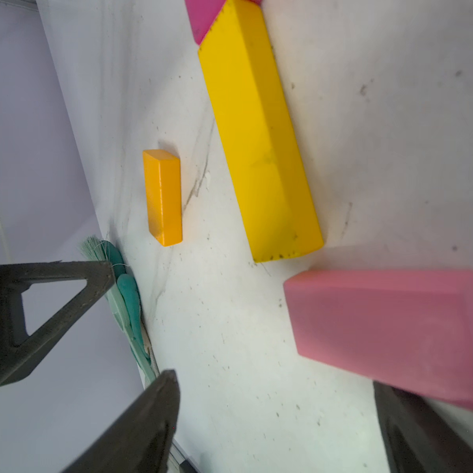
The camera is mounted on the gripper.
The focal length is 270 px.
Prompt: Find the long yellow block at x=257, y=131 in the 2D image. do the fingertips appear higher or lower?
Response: Lower.

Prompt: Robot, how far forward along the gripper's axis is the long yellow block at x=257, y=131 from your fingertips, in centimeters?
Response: 4.2 centimeters.

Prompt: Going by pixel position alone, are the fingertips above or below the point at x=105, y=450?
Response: Above.

